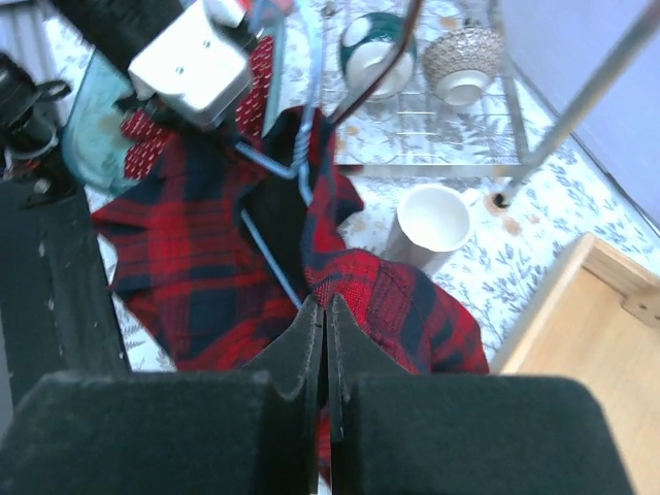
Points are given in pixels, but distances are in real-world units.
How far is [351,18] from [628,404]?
72.1 centimetres

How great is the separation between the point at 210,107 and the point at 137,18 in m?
0.10

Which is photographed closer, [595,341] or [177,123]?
[177,123]

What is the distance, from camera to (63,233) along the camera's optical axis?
518 millimetres

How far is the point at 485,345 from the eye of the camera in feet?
1.62

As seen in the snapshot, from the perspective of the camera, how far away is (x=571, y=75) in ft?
2.11

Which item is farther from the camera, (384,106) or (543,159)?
(384,106)

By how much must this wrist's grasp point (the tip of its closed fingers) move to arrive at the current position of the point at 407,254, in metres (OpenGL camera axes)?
(0.087, 0.017, -0.298)

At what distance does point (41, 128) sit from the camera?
1.726 feet

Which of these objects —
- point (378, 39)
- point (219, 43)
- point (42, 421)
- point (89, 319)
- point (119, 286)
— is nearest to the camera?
point (42, 421)

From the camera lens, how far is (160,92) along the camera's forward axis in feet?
0.67

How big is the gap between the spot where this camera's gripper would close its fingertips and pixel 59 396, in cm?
11.8

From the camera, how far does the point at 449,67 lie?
536 millimetres

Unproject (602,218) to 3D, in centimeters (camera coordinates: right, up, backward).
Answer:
(39.7, 5.0, -58.4)

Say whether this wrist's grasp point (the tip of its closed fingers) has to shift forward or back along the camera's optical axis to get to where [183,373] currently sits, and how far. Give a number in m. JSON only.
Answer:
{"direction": "back", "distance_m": 0.114}

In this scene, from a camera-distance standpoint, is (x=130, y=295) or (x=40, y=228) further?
(x=40, y=228)

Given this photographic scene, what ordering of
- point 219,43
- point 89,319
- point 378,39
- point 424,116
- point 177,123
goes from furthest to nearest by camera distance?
point 424,116 > point 378,39 > point 89,319 > point 177,123 > point 219,43

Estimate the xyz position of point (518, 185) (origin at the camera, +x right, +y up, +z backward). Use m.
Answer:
(0.247, 0.088, -0.531)

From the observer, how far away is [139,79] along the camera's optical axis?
209 millimetres

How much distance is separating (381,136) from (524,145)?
0.20m

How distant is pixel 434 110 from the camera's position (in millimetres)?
644

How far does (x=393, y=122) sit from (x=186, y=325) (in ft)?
1.45

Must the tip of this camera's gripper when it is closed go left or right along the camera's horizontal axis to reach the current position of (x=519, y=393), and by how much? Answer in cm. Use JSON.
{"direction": "right", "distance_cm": 1.7}

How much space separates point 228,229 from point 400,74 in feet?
1.10

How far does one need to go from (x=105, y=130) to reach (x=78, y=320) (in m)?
0.28

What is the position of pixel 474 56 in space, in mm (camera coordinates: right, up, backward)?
(189, 256, -524)

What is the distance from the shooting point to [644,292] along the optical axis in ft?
1.62
